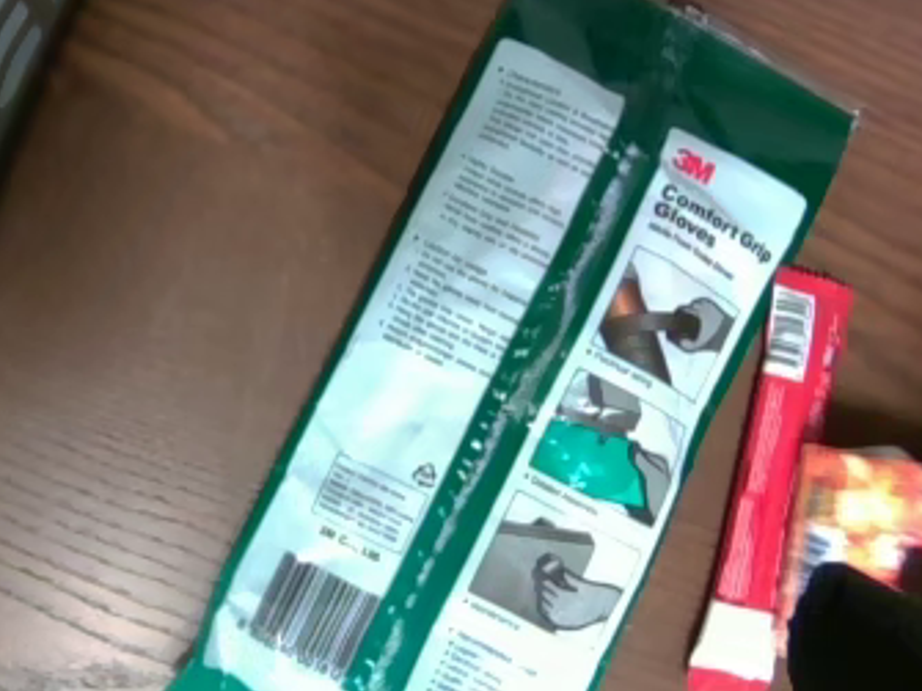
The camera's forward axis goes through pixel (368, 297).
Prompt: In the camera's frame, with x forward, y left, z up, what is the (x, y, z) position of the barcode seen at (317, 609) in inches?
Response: (11.9, 0.7, -4.2)

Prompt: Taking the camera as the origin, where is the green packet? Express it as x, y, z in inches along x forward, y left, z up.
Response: (12.0, -0.8, -3.7)

